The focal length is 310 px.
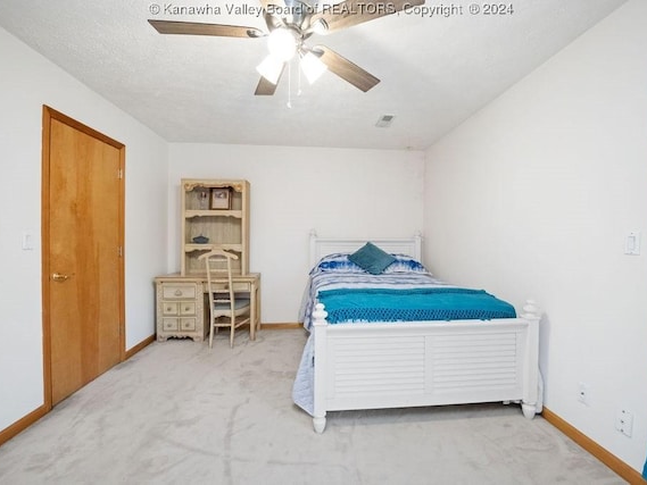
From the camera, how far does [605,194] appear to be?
163cm

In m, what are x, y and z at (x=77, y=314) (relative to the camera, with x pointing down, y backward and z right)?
(0.56, -2.46, -1.92)

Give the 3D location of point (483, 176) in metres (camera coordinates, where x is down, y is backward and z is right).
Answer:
(-0.60, -2.79, 1.47)

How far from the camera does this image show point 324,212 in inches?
161

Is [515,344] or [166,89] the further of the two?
[166,89]

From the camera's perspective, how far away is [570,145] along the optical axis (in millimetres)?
1848

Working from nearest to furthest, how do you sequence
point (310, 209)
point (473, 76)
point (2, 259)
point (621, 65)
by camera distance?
point (621, 65) → point (2, 259) → point (473, 76) → point (310, 209)

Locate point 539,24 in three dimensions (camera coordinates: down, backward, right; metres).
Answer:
(-1.22, -1.69, 1.21)

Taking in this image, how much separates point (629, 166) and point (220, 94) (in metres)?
2.78

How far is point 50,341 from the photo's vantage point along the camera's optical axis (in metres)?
2.17

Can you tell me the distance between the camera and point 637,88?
148 centimetres

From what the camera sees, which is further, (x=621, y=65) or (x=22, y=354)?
(x=22, y=354)

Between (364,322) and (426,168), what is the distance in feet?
9.32

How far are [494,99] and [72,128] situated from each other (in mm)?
3391

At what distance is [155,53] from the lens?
2.05 metres

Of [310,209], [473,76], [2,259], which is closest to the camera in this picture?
[2,259]

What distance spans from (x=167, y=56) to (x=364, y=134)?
2.11 meters

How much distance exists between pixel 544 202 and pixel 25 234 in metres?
3.38

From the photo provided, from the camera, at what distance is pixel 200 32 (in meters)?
1.39

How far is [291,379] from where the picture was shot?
2597 millimetres

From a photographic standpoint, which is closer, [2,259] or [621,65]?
[621,65]

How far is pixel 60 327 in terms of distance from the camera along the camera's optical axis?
7.49ft

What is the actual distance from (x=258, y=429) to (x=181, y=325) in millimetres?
1991
